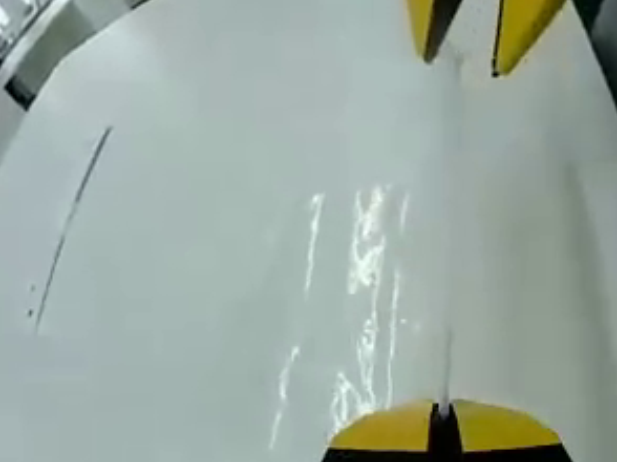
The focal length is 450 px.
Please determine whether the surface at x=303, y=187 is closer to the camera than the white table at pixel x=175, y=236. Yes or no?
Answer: Yes.
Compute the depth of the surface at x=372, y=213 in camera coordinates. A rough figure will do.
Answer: About 0.28 metres.
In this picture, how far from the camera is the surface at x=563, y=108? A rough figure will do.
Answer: About 0.25 metres.
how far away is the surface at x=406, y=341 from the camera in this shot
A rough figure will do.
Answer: About 0.23 metres.
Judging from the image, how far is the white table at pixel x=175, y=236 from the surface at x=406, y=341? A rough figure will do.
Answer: About 0.23 metres.
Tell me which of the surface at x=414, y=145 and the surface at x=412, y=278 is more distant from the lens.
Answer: The surface at x=414, y=145.
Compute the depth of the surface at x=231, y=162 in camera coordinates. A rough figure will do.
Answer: About 0.39 metres.
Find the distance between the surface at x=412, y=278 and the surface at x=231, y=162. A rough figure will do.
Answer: About 0.21 metres.
